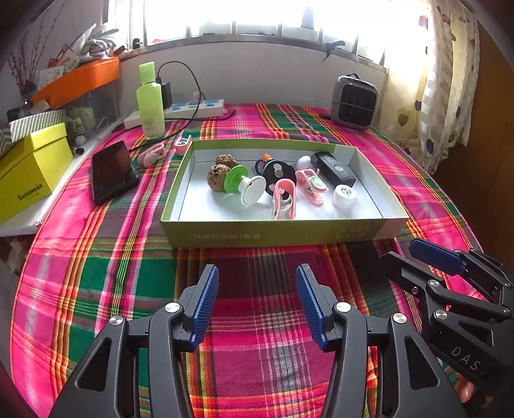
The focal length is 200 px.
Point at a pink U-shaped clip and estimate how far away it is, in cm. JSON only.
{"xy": [284, 185], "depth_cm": 20.1}
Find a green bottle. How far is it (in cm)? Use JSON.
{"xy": [148, 95], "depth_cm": 26.5}
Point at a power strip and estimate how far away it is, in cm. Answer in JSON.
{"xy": [209, 108], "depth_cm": 38.9}
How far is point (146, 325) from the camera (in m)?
0.067
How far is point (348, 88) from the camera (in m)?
0.352
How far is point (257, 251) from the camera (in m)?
0.174
